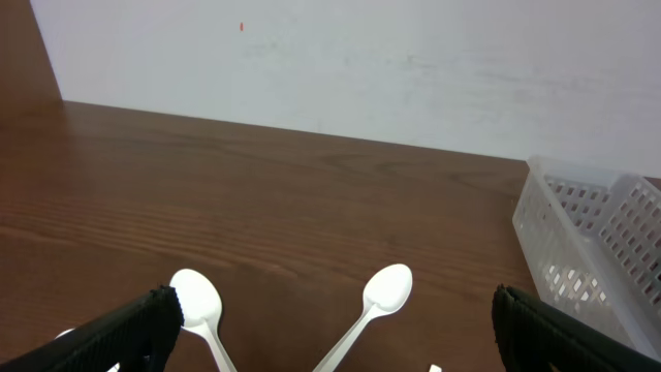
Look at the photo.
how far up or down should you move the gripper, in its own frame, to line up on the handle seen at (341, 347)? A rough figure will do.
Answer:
6 inches down.
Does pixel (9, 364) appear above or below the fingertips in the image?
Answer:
Below.
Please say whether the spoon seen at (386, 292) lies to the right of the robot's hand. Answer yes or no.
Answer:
yes
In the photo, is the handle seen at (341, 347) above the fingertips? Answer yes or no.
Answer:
No.
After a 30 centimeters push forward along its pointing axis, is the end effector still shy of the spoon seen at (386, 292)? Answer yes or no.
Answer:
no
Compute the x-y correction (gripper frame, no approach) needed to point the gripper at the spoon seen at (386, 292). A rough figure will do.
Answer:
2 inches right; 6 inches down.
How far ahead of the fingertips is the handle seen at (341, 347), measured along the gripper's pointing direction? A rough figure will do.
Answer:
Roughly 4 inches.
